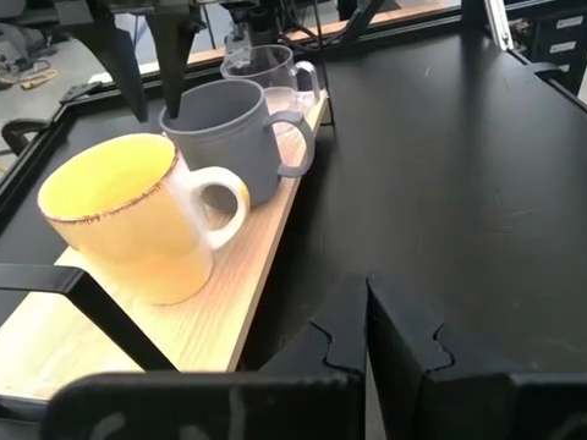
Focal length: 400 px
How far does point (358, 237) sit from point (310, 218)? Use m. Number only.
0.058

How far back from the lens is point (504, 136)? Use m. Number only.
0.427

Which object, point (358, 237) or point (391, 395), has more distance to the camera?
point (358, 237)

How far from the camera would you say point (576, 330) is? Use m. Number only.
0.254

